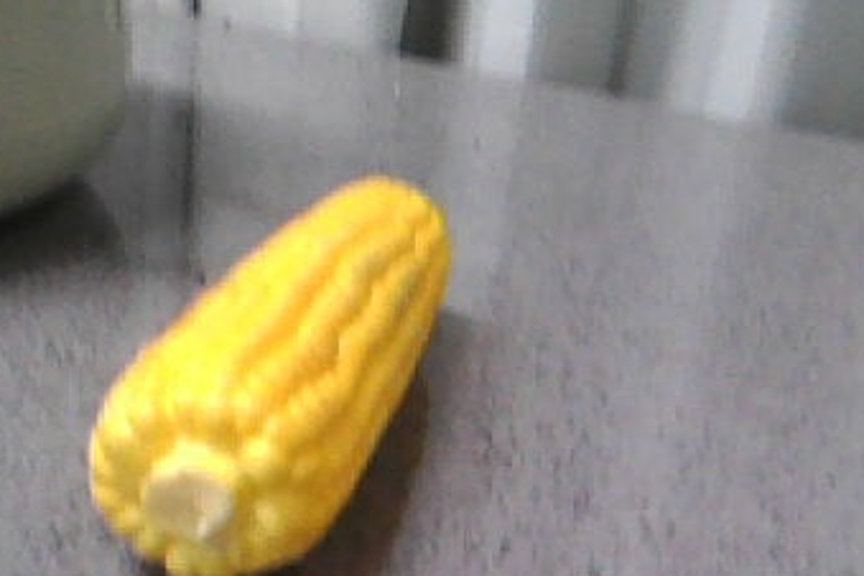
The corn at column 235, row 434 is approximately 5 centimetres in width.
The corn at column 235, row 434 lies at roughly 22 centimetres from the camera.
